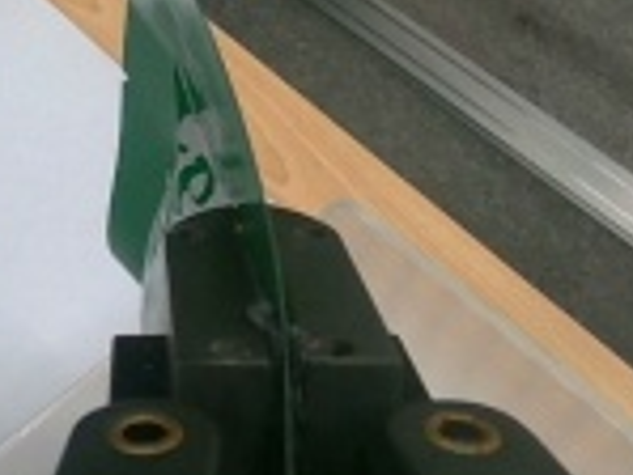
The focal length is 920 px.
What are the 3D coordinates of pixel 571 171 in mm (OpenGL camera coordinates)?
(329, 87, -1292)

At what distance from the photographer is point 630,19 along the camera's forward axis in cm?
147.0

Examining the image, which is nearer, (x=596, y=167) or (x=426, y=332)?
(x=426, y=332)

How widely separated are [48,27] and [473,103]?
97.6cm

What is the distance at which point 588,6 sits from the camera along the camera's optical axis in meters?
1.478

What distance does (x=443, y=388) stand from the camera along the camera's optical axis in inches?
11.58

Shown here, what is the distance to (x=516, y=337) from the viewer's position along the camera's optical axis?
25.9cm

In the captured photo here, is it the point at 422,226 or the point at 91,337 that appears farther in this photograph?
the point at 422,226

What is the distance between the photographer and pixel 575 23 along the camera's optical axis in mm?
1452

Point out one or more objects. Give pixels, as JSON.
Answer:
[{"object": "pouch", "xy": [172, 129]}]

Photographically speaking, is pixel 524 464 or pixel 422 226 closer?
pixel 524 464

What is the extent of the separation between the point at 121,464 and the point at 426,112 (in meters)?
1.300

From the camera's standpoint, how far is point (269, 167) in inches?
16.43

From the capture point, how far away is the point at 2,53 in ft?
1.364

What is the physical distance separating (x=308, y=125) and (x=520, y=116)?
94.8cm

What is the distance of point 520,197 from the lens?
1.277 metres

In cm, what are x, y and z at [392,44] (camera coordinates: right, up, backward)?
(10.6, 28.4, -139.0)

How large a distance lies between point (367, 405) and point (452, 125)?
1.274m
